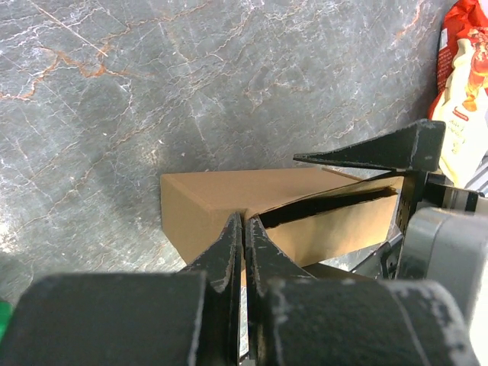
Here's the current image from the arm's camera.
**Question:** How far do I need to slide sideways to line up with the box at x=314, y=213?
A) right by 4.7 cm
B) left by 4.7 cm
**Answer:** A

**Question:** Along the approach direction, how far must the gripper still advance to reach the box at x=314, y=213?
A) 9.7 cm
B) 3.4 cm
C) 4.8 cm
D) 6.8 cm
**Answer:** B

